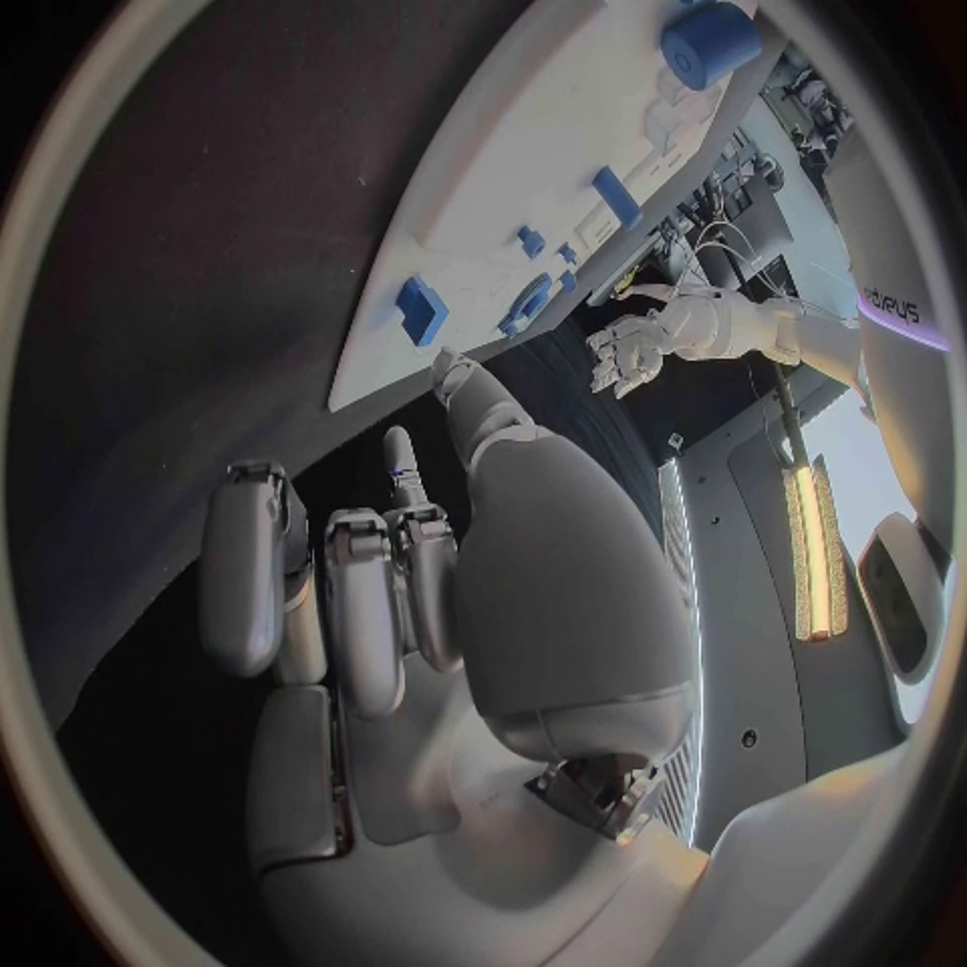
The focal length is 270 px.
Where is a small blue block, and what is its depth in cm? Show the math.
Pixel: (424, 311)
Opposite edges: (403, 327), (436, 294)
Span in pixels = √((436 − 403)² + (327 − 294)²) = 47 px
True span ≈ 2.3 cm
Depth = focal length × true span ÷ span in pixels = 270 × 2.3 ÷ 47 = 13.2 cm
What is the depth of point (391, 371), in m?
0.202
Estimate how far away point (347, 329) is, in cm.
12.9
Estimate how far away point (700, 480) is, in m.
2.066
